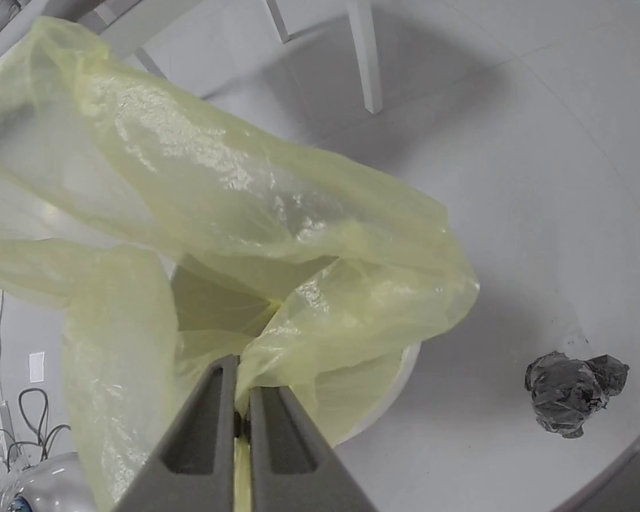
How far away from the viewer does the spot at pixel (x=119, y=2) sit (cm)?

18

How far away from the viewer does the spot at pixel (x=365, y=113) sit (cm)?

56

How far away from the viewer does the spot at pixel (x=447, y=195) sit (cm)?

48

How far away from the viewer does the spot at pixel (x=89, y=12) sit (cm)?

16

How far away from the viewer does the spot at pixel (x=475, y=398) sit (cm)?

40

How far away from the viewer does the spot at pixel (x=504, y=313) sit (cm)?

42

